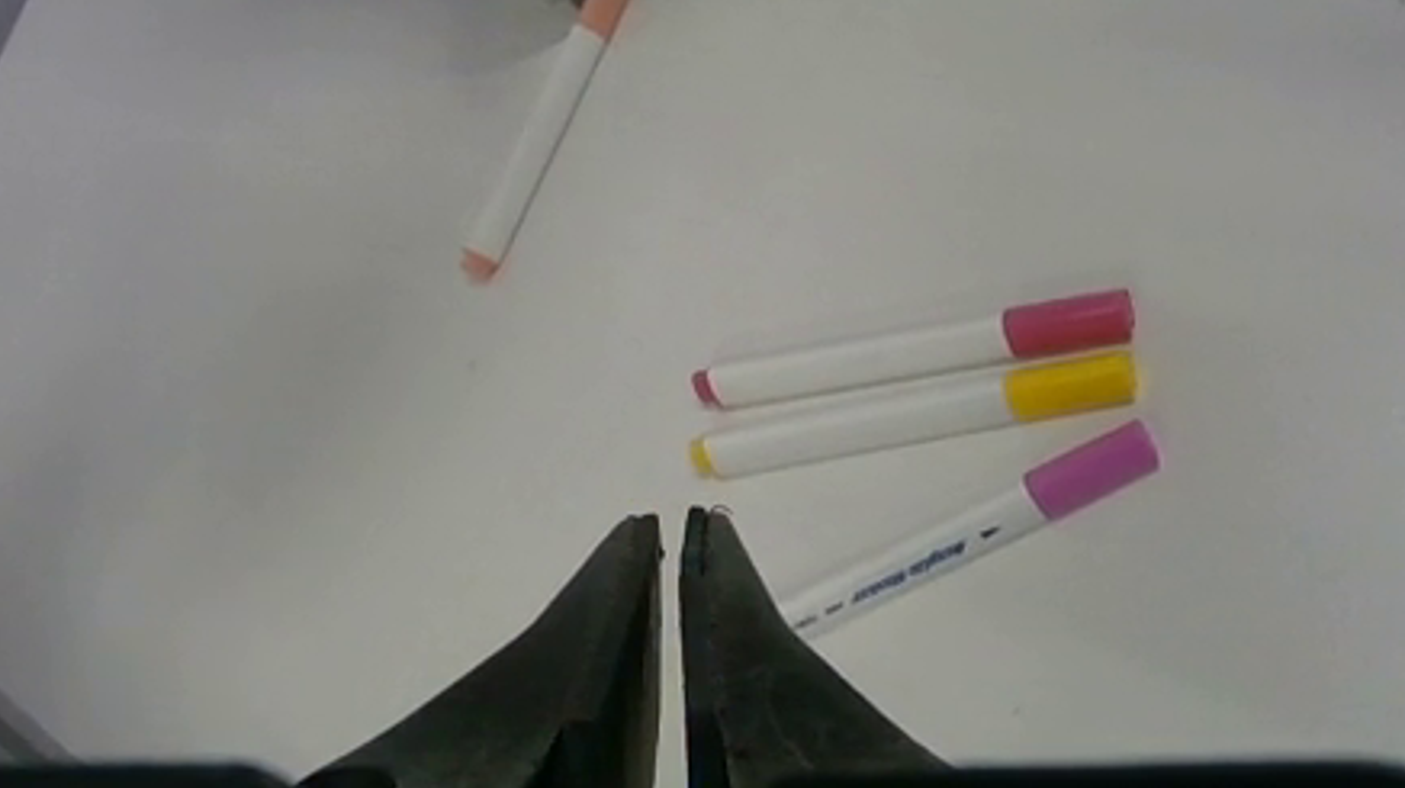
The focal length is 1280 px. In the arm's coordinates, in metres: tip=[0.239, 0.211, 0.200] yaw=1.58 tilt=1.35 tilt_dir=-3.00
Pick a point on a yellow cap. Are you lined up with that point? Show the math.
Yellow cap: at (1085, 384)
Going straight down, the gripper lands at: (1094, 740)
Offset right in the picture ≈ 0.012 m
Offset up in the picture ≈ 0.081 m
Picture right, in the arm's axes = (cos(yaw), sin(yaw)) = (cos(1.58), sin(1.58)) = (-0.009, 1.000)
Picture up, in the arm's axes = (-sin(yaw), cos(yaw)) = (-1.000, -0.009)
Move = offset right × picture right + offset up × picture up = 0.012 × (-0.009, 1.000) + 0.081 × (-1.000, -0.009) = (-0.081, 0.011) m
Target = tip + move = (0.239, 0.211) + (-0.081, 0.011) = (0.158, 0.222) m
Length of the move = √((-0.081)² + 0.011²) = 0.082 m
Lined up (within 0.02 m)? 0.082 ≥ 0.02, so no
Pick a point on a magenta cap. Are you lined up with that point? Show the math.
Magenta cap: at (1065, 484)
Going straight down, the gripper lands at: (1094, 740)
Offset right in the picture ≈ 0.004 m
Offset up in the picture ≈ 0.057 m
Picture right, in the arm's axes = (cos(yaw), sin(yaw)) = (cos(1.58), sin(1.58)) = (-0.009, 1.000)
Picture up, in the arm's axes = (-sin(yaw), cos(yaw)) = (-1.000, -0.009)
Move = offset right × picture right + offset up × picture up = 0.004 × (-0.009, 1.000) + 0.057 × (-1.000, -0.009) = (-0.057, 0.003) m
Target = tip + move = (0.239, 0.211) + (-0.057, 0.003) = (0.182, 0.214) m
Length of the move = √((-0.057)² + 0.003²) = 0.057 m
Lined up (within 0.02 m)? 0.057 ≥ 0.02, so no
